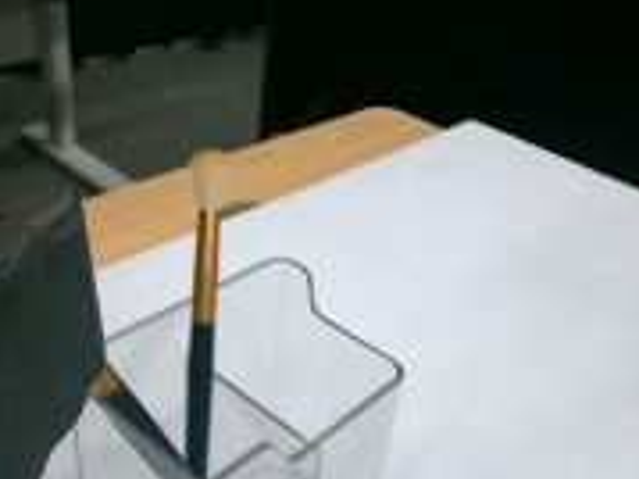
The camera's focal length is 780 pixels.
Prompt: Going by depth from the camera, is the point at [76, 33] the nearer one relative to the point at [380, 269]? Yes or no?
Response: no

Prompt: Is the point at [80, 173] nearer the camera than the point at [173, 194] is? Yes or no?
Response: no

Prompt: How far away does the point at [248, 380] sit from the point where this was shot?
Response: 27.4 centimetres

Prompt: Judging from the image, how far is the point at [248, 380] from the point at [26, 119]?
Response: 203.0 centimetres

